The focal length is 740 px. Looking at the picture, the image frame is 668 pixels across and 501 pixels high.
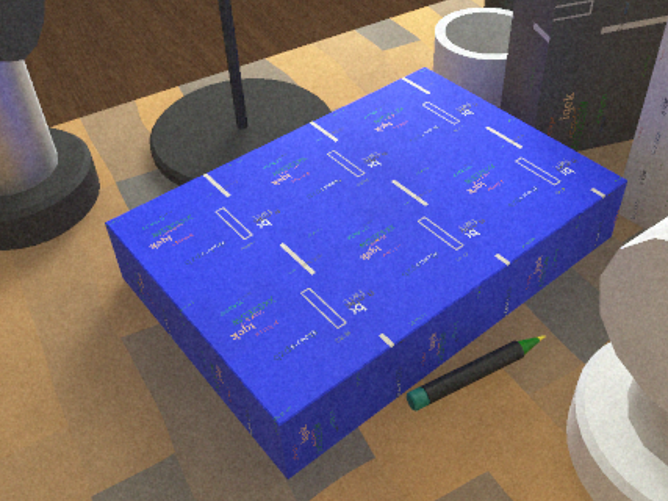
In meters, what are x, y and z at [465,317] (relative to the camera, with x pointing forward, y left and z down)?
(0.439, -0.077, 0.039)

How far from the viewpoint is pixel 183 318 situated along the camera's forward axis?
425 millimetres

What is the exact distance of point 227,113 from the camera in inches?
24.71

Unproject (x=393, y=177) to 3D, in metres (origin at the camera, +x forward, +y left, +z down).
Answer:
(0.498, -0.040, -0.049)

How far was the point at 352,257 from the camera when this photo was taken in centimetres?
44.6

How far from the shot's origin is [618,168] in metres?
0.58

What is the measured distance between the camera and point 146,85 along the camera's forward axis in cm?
223.2

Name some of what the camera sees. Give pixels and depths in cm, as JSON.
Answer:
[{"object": "box", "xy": [360, 254], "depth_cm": 44.8}, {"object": "marker", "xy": [470, 373], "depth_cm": 43.6}]

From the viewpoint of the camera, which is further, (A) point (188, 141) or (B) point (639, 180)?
(A) point (188, 141)

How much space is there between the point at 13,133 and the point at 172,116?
0.15m

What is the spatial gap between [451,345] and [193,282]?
0.16 m

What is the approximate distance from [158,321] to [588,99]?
35.5cm

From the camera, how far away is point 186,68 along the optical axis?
2294 millimetres

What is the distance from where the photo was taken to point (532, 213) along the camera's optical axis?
1.534 ft

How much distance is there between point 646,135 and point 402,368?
0.23 metres

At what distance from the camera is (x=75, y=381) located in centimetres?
45.7
